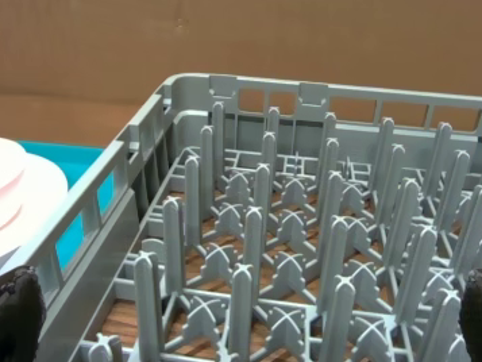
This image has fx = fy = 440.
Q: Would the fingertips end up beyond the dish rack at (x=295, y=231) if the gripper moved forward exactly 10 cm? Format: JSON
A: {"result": false}
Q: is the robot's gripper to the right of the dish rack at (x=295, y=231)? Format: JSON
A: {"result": false}
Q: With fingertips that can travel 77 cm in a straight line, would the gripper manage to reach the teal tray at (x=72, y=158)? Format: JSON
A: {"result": true}
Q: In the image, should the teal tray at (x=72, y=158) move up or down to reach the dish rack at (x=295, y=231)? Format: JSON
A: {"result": "down"}
